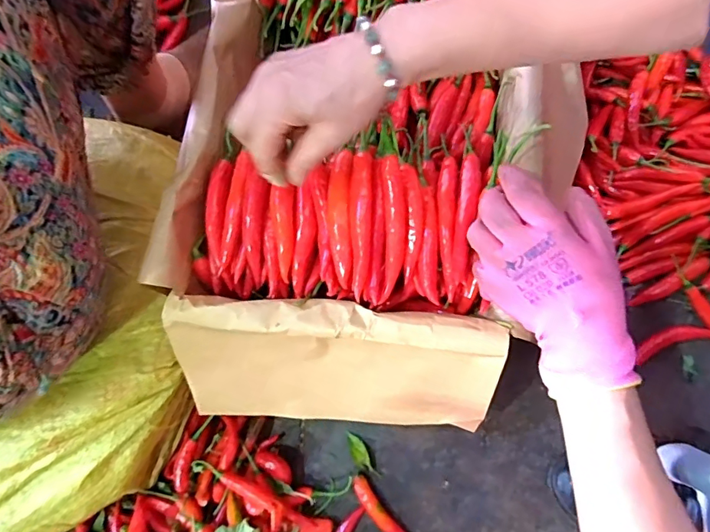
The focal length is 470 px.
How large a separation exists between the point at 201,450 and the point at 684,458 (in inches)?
19.42

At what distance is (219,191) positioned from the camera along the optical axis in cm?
43.2

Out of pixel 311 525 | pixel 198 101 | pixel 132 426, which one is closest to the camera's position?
pixel 198 101

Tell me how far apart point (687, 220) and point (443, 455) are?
1.366 ft

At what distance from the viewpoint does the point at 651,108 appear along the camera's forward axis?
0.590 metres

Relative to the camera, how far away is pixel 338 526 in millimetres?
545

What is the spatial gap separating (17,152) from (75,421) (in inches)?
10.49

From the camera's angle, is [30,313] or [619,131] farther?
[619,131]

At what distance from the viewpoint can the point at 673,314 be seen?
57.6 cm

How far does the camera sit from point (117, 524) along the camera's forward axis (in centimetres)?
55.8

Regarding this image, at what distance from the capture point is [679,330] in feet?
1.774

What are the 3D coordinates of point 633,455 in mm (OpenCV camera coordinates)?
(179, 121, 290)

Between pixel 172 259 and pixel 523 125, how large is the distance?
12.85 inches

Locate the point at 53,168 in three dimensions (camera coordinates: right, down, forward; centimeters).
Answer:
(-20.4, -6.8, 33.9)

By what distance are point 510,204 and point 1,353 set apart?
0.374 meters

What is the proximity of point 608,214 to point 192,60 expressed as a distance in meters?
0.577

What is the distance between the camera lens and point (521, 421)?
0.547 m

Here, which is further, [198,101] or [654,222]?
[654,222]

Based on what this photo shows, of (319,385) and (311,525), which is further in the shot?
(311,525)

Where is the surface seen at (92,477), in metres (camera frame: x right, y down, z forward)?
(-0.252, 0.204, 0.490)

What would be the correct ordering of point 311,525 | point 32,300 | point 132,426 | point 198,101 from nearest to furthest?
1. point 32,300
2. point 198,101
3. point 132,426
4. point 311,525

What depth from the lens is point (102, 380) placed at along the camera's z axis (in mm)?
470

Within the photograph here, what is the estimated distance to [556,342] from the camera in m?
0.328
